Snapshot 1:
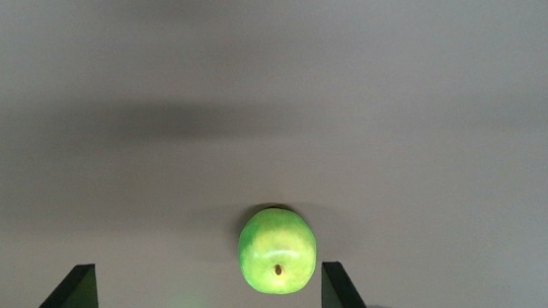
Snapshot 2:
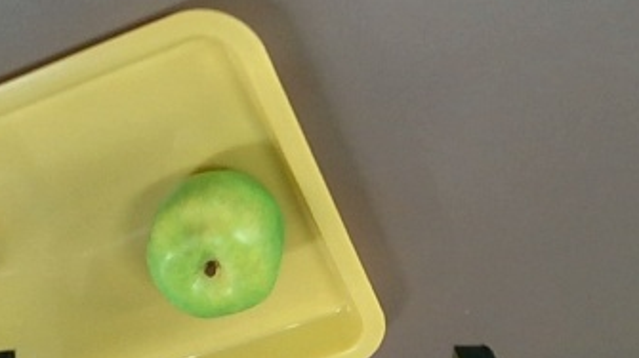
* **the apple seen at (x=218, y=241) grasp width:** 7.5 centimetres
